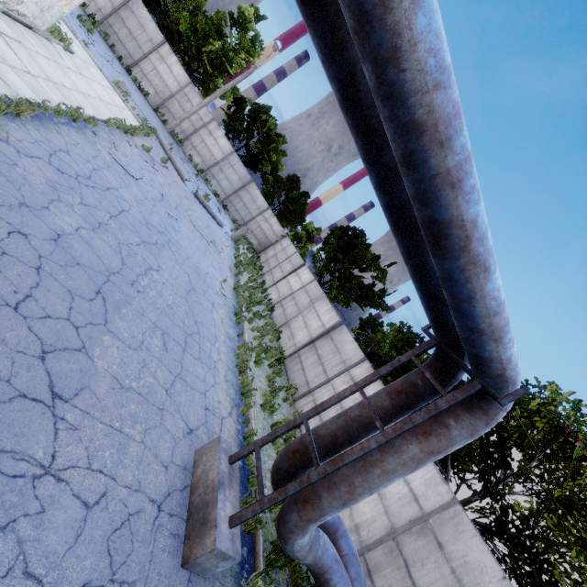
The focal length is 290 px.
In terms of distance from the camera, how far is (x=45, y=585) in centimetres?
271

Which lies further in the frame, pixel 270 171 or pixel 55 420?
pixel 270 171

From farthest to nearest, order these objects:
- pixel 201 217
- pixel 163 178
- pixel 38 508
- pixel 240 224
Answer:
pixel 240 224 → pixel 201 217 → pixel 163 178 → pixel 38 508

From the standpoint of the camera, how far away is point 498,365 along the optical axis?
3.71 meters

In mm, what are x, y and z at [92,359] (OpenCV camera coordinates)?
(-3156, 1028, 4602)

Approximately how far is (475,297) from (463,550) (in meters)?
7.08

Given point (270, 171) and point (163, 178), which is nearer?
point (163, 178)

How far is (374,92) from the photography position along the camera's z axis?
2.38 metres

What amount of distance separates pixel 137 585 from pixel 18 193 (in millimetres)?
6245

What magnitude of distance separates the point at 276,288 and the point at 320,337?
8090 mm

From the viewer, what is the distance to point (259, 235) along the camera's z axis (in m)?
29.9

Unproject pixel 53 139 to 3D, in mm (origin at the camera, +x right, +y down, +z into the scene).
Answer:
(-5915, -3789, 7238)

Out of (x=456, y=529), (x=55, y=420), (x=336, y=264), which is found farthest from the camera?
(x=336, y=264)

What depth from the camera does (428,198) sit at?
2666 millimetres

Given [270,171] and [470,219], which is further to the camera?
[270,171]

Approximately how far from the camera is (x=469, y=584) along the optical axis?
629cm

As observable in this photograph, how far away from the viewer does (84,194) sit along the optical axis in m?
7.11

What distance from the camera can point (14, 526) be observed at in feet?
9.02

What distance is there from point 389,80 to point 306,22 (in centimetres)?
124

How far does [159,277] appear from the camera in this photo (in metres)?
8.16

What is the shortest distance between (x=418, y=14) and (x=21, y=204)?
6.39m

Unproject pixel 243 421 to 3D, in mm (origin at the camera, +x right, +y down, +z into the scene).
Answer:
(-1316, 3368, 7727)

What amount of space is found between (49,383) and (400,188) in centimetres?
499
